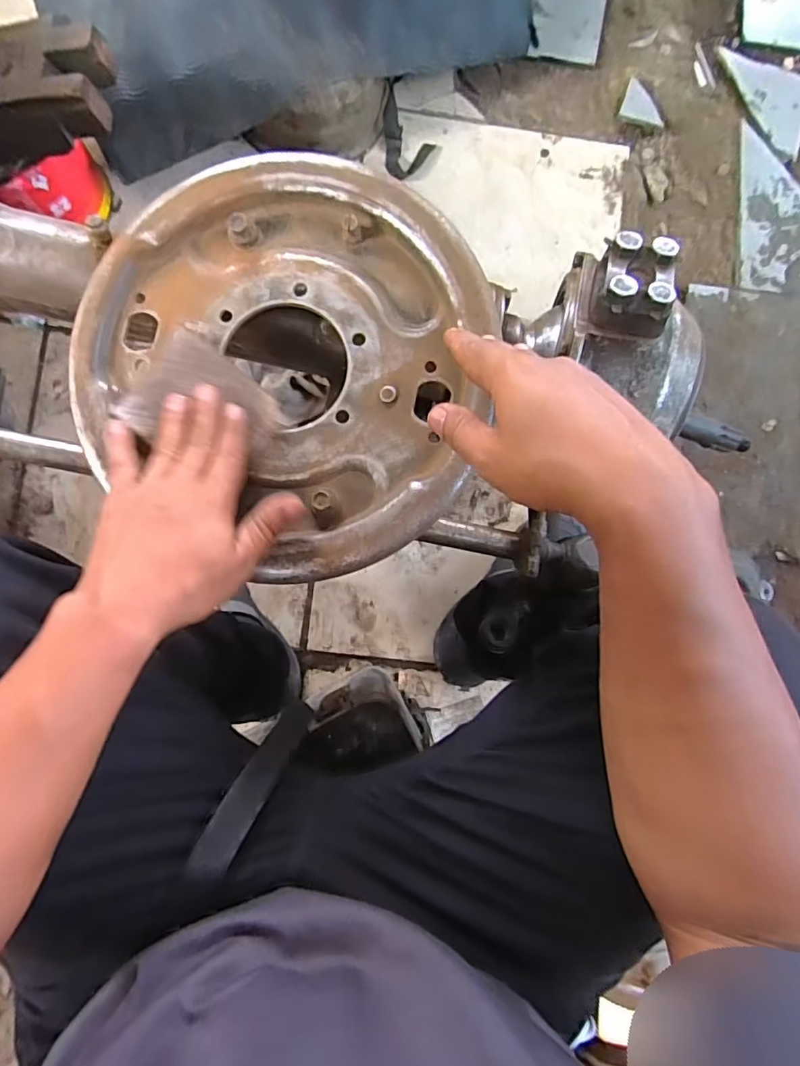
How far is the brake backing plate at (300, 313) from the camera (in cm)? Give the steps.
Opposite edges: (71, 332), (499, 332)
Physical span ~ 30.1 cm
Apparent span = 499 - 71 = 428 px
Focal length ~ 530 px
Distance = focal length * physical span / apparent span = 530 * 30.1 / 428 = 37.3 cm
